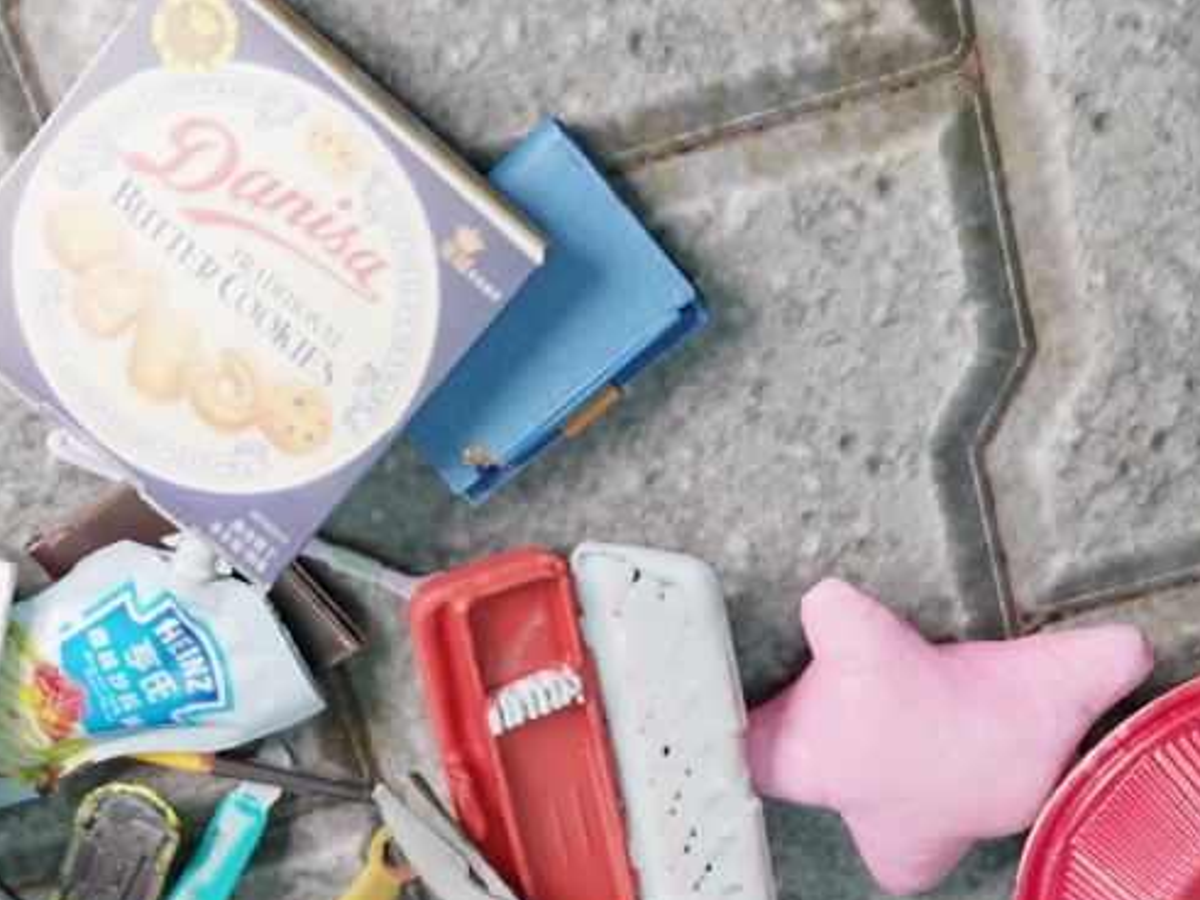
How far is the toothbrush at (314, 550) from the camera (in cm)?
97.7
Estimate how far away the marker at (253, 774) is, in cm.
102.5
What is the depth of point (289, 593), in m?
0.972
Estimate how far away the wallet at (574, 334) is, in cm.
92.6
